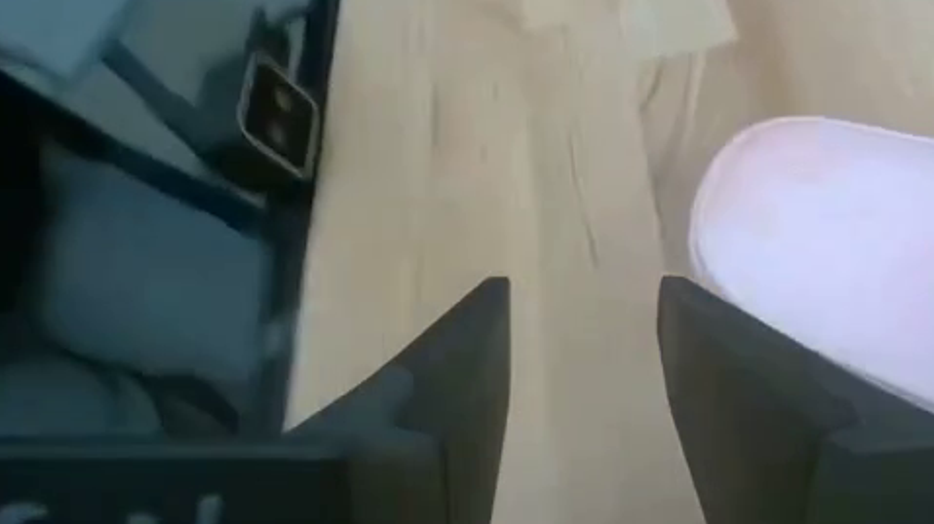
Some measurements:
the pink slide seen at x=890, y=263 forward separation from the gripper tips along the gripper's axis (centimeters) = 9
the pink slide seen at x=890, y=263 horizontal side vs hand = right
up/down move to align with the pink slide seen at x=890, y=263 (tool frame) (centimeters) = 4 down
